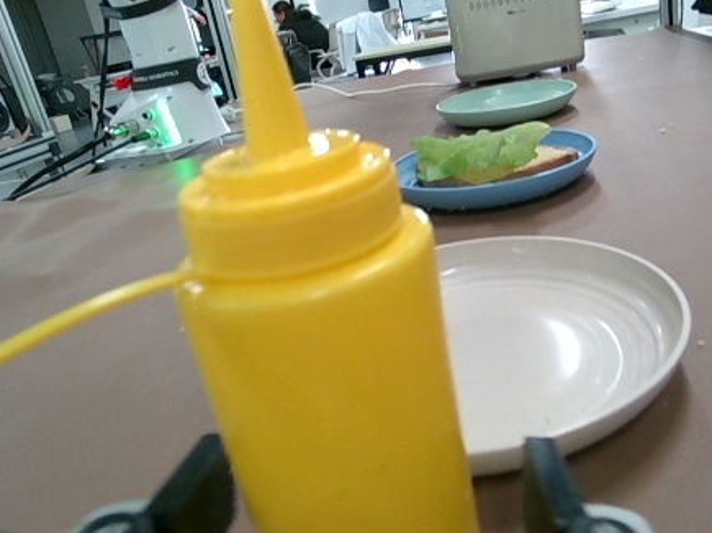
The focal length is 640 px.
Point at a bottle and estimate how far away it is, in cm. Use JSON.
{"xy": [331, 393], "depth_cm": 10.1}
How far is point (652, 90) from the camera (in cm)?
87.8
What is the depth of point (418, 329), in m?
0.105
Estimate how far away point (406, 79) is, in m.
1.505
